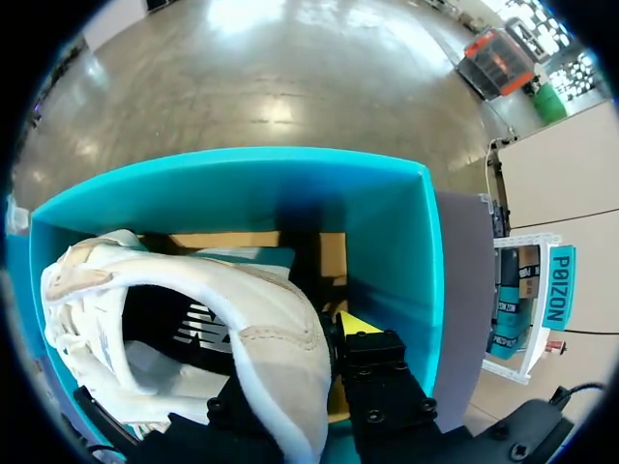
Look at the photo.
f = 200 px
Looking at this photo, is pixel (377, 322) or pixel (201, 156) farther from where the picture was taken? Pixel (377, 322).
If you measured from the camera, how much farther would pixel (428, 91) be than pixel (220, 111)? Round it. 43 cm.
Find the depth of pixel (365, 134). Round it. 117 cm.
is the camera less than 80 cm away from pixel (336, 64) Nope.
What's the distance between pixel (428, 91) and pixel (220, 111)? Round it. 186 cm.
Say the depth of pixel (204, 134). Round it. 95 cm.
